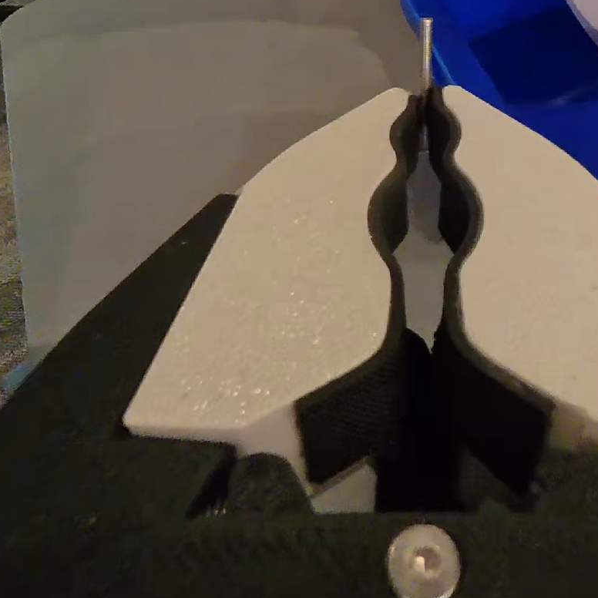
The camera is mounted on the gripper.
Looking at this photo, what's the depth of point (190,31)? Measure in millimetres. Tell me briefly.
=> I'd estimate 419 mm.
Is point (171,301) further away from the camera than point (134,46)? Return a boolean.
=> False
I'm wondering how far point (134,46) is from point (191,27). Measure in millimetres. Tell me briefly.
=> About 42 mm apart.
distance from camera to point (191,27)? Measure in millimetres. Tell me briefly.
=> 420 mm or so.
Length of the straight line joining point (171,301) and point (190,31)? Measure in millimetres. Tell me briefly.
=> Roughly 386 mm.
